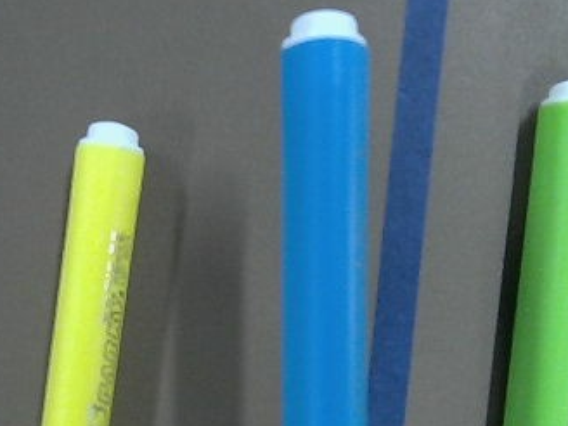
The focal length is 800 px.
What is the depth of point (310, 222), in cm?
12.7
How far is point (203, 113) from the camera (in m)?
0.19
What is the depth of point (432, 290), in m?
0.19
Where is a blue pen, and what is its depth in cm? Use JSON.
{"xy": [324, 49], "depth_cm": 12.5}
